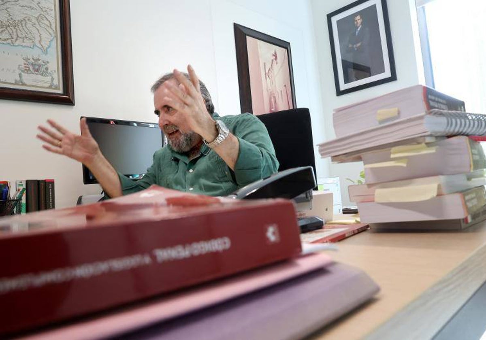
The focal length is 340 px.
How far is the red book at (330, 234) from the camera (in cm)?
57.4
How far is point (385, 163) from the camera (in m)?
0.547
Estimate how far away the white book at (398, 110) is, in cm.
56.4
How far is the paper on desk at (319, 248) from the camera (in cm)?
25.2
